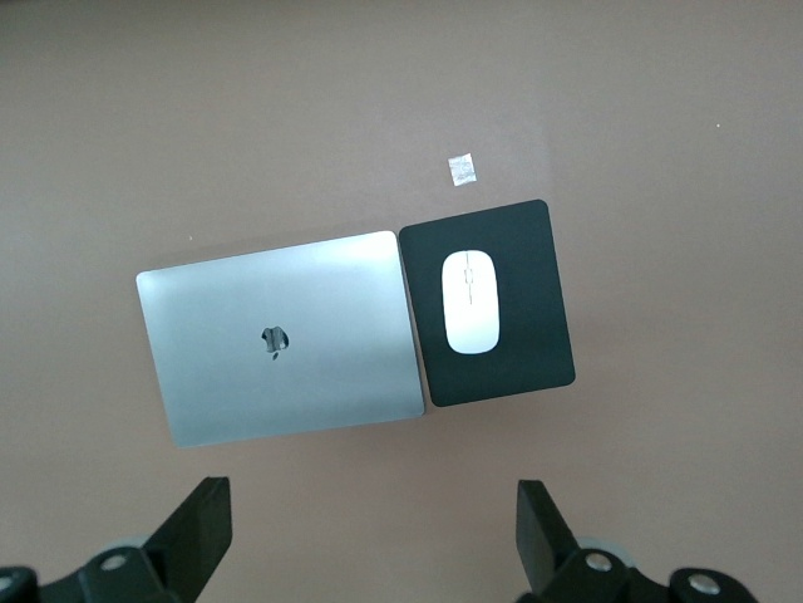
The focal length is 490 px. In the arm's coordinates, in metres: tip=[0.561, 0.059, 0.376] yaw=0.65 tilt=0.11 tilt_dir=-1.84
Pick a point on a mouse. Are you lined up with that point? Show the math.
Mouse: pixel (469, 273)
Going straight down, the gripper lands at: (426, 309)
Gap right in the picture ≈ 0.048 m
Gap up in the picture ≈ 0.040 m
Picture right, in the arm's axes = (cos(yaw), sin(yaw)) = (cos(0.65), sin(0.65)) = (0.796, 0.605)
Picture up, in the arm's axes = (-sin(yaw), cos(yaw)) = (-0.605, 0.796)
Move = gap right × picture right + gap up × picture up = 0.048 × (0.796, 0.605) + 0.040 × (-0.605, 0.796) = (0.014, 0.061) m
New position = tip + move = (0.561, 0.059) + (0.014, 0.061) = (0.575, 0.120) m
Length of the move = √(0.014² + 0.061²) = 0.063 m
Lined up (within 0.02 m)? 0.063 ≥ 0.02, so no
